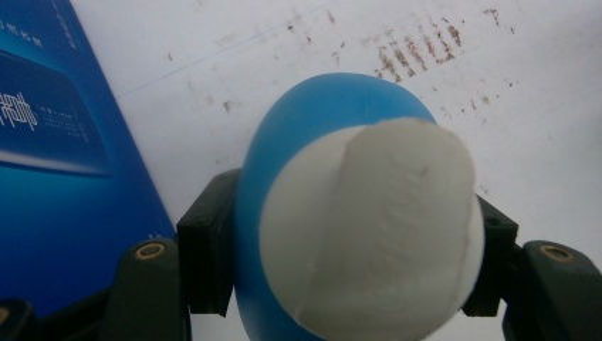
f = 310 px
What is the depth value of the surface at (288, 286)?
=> Roughly 61 millimeters from the viewpoint.
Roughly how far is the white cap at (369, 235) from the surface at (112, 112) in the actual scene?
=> About 226 millimeters.
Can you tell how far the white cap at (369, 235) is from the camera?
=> Its depth is about 58 millimeters.
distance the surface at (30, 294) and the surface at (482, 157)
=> roughly 272 millimeters
